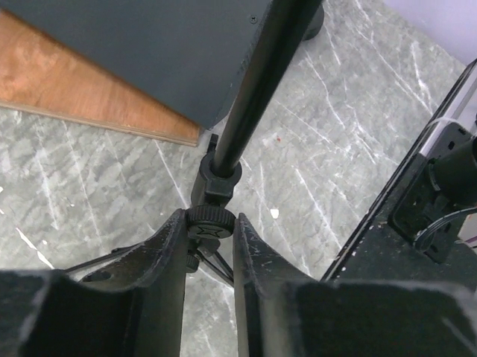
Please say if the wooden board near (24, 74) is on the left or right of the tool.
left

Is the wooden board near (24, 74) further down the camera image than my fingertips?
no

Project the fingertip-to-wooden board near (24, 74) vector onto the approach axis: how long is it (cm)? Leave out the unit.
18.5

